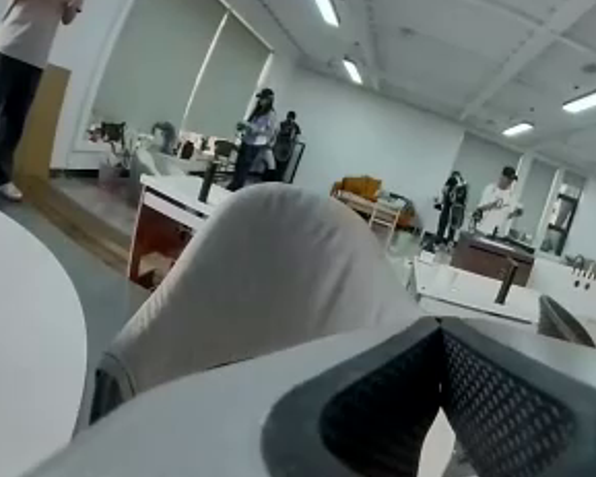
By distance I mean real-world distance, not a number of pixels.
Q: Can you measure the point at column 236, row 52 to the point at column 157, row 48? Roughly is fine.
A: 1.7 metres
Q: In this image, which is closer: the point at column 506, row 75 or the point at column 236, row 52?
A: The point at column 506, row 75
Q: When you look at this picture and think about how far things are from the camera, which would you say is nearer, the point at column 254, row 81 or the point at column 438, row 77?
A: The point at column 438, row 77
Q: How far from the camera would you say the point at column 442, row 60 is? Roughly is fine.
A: 3.5 metres
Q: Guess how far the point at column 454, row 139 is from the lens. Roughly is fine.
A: 4.2 metres
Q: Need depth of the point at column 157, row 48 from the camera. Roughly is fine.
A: 3.5 metres
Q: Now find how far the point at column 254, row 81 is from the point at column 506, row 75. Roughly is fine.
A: 4.5 metres
